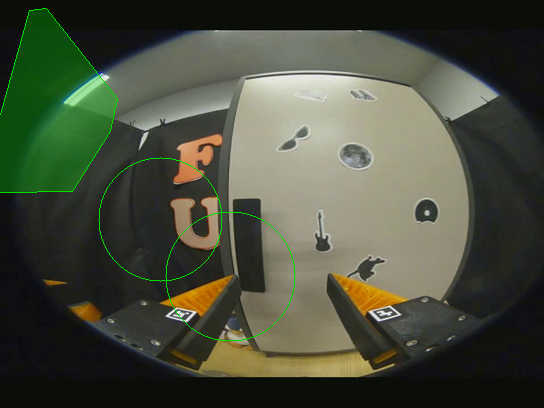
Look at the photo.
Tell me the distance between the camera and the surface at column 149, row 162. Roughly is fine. About 690 mm.
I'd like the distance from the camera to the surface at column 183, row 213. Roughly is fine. Maybe 783 mm.
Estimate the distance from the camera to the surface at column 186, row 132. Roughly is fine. It's 741 mm away.
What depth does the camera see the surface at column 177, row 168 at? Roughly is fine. 762 mm from the camera.
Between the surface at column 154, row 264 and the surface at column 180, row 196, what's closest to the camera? The surface at column 154, row 264, I think.
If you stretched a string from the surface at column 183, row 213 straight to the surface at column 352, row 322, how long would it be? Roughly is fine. I get 871 mm.
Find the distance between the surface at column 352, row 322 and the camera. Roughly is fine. 67 mm or so.
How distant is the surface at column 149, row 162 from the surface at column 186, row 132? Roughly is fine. Estimated: 263 mm.
